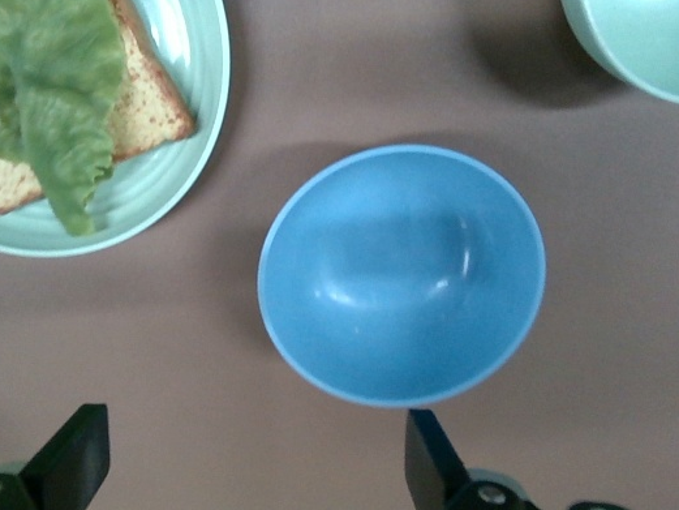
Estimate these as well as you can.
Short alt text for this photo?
Empty blue bowl beside lettuce on bread
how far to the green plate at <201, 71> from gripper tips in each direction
left by 1.3 in, up by 5.5 in and forward by 3.9 in
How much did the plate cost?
Can't tell from the photo
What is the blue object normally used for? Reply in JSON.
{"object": "blue bowl", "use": "holding or serving food"}
